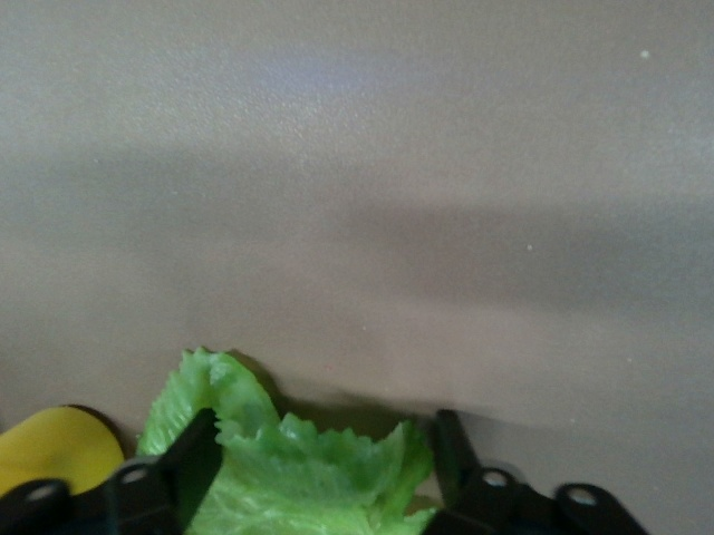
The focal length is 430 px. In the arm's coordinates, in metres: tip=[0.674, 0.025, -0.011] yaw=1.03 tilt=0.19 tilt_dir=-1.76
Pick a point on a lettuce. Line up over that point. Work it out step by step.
Lettuce: pixel (288, 478)
Where the gripper would land: (331, 426)
Offset right in the picture ~ -0.005 m
Offset up in the picture ~ 0.001 m
Picture right, in the arm's axes = (cos(yaw), sin(yaw)) = (cos(1.03), sin(1.03)) = (0.515, 0.857)
Picture up, in the arm's axes = (-sin(yaw), cos(yaw)) = (-0.857, 0.515)
Move = offset right * picture right + offset up * picture up = -0.005 * (0.515, 0.857) + 0.001 * (-0.857, 0.515) = (-0.003, -0.004) m
Goal = tip + move = (0.674, 0.025) + (-0.003, -0.004) = (0.671, 0.021) m
Distance to move = sqrt((-0.003)**2 + (-0.004)**2) = 0.005 m
Lined up before the move (within 0.02 m)? 0.005 < 0.02, so yes
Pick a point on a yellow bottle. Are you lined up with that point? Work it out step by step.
Yellow bottle: pixel (63, 443)
Where the gripper would land: (331, 426)
Offset right in the picture ~ -0.093 m
Offset up in the picture ~ 0.000 m
Picture right, in the arm's axes = (cos(yaw), sin(yaw)) = (cos(1.03), sin(1.03)) = (0.515, 0.857)
Picture up, in the arm's axes = (-sin(yaw), cos(yaw)) = (-0.857, 0.515)
Move = offset right * picture right + offset up * picture up = -0.093 * (0.515, 0.857) + 0.000 * (-0.857, 0.515) = (-0.048, -0.080) m
Goal = tip + move = (0.674, 0.025) + (-0.048, -0.080) = (0.626, -0.055) m
Distance to move = sqrt((-0.048)**2 + (-0.080)**2) = 0.093 m
Lined up (within 0.02 m)? 0.093 >= 0.02, so no
